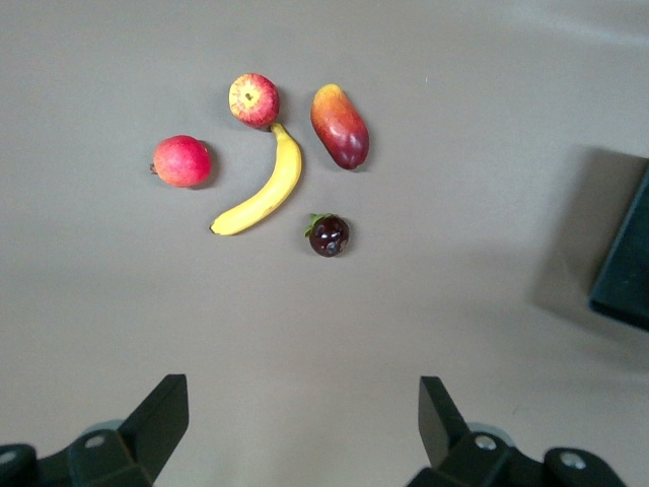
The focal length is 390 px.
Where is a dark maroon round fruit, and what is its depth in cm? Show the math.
Location: (328, 232)
Edge pixels: (305, 235), (349, 235)
Apparent size = 349 − 305 = 44 px
Real size ≈ 6.5 cm
Distance = focal length × real size / apparent size = 390 × 6.5 / 44 = 57.6 cm
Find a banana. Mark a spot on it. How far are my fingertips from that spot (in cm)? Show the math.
Where the fingertips would meet: at (303, 396), depth ≈ 16.4 cm
Banana: at (258, 207), depth ≈ 57.5 cm
Ahead = object depth − fingertip depth = 57.5 − 16.4 = 41.1 cm
Right of the fingertips ≈ -9.2 cm
Down from the fingertips ≈ -12.1 cm
Straight-line distance = √(ahead² + right² + down²) = √(41.1² + (-9.2)² + (-12.1)²) = 43.8 cm
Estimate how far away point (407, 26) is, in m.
0.565
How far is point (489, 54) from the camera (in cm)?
56.0
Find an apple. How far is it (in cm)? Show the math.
Location: (254, 91)
Edge pixels: (254, 73), (254, 127)
Apparent size = 127 − 73 = 54 px
Real size ≈ 7.0 cm
Distance = focal length × real size / apparent size = 390 × 7.0 / 54 = 50.6 cm
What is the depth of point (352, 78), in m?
0.579
